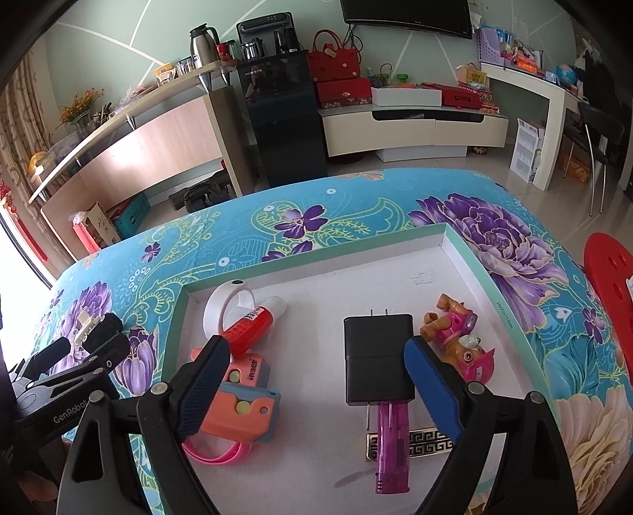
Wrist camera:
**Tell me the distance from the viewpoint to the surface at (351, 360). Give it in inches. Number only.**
4.9

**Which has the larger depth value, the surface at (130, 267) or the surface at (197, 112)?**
surface at (197, 112)

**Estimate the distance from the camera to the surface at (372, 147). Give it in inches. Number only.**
45.4

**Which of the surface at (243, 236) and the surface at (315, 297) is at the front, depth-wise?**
surface at (315, 297)

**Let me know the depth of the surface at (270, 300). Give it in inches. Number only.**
8.4

